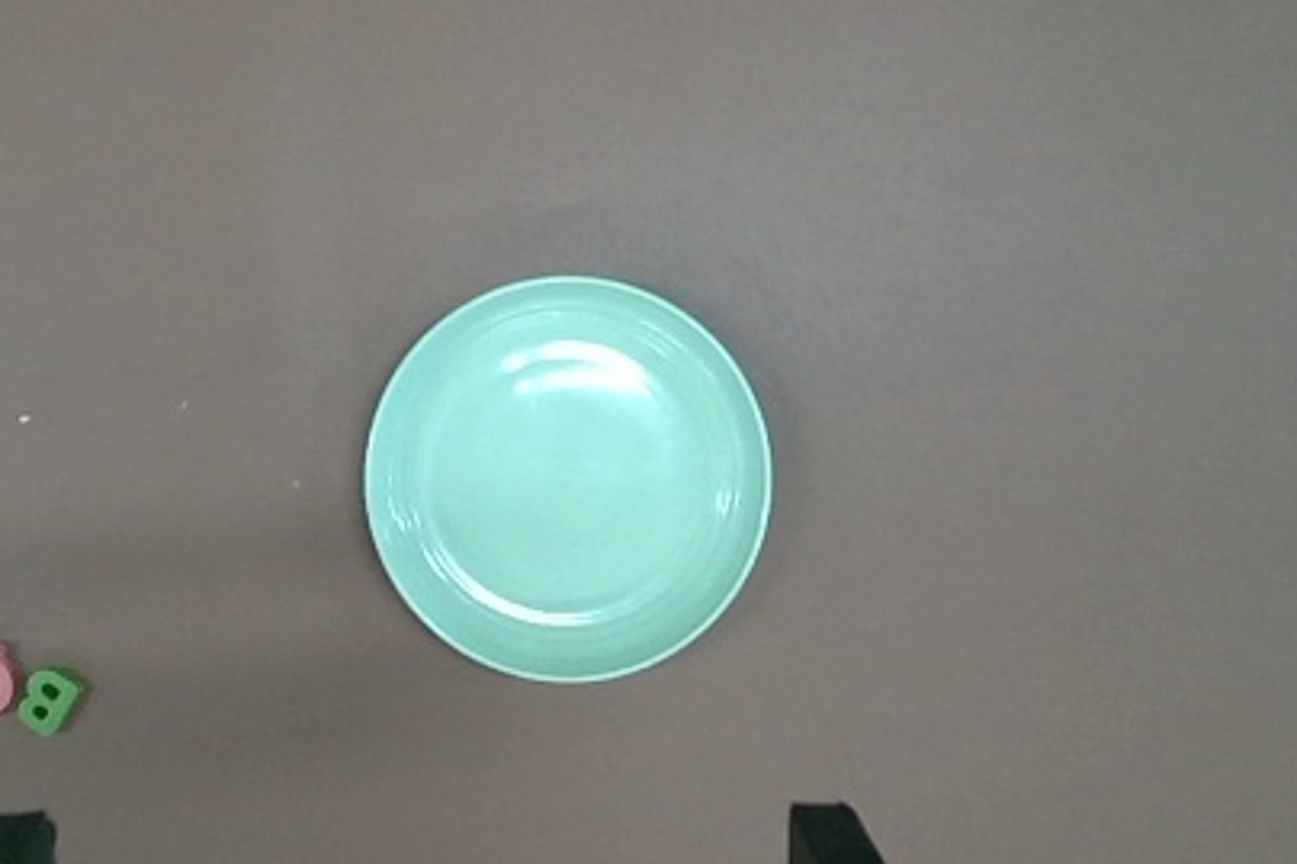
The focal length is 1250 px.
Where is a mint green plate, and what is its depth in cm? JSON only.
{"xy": [569, 476], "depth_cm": 62.4}
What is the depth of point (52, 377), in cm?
63.1
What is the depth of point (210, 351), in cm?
63.0
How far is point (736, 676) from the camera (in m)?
0.628
